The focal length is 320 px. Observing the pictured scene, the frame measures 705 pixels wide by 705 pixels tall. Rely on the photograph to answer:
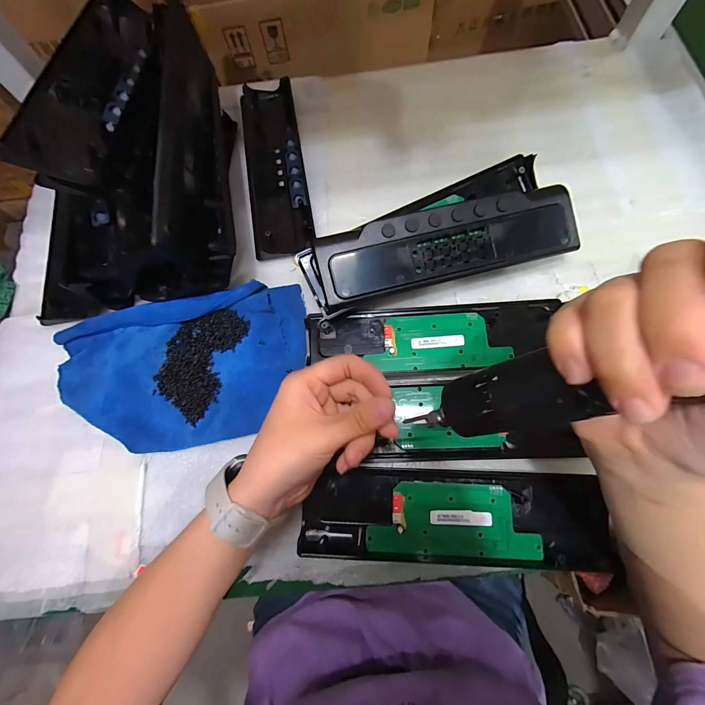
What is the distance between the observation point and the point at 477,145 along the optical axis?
0.379 meters

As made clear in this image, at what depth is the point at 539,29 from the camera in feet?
2.699

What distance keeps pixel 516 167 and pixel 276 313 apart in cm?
27.7

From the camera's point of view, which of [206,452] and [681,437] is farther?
[206,452]

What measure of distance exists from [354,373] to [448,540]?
6.26 inches

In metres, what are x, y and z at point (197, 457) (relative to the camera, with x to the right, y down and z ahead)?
(-0.146, 0.099, 0.305)

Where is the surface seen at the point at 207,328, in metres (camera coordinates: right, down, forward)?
(-0.147, -0.024, 0.328)

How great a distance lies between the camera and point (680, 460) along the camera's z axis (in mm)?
125

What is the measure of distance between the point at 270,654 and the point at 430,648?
177mm

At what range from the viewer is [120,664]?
21.7 centimetres

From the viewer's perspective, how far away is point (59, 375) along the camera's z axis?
0.321m

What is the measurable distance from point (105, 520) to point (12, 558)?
8.3cm

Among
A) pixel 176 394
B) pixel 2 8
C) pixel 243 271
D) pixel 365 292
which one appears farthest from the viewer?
pixel 2 8

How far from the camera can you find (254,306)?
326 millimetres

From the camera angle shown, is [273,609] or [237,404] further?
[273,609]

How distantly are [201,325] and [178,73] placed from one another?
221 mm

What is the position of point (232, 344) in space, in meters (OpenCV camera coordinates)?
(-0.121, -0.008, 0.325)

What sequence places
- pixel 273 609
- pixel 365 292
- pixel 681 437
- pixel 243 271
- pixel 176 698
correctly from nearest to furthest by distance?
pixel 681 437, pixel 365 292, pixel 243 271, pixel 273 609, pixel 176 698

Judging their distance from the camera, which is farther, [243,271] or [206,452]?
[243,271]

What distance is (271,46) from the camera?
77.2cm

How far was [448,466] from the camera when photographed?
285 mm

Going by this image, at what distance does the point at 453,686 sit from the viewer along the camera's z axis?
0.237 meters

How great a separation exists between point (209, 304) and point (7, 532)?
0.271 meters
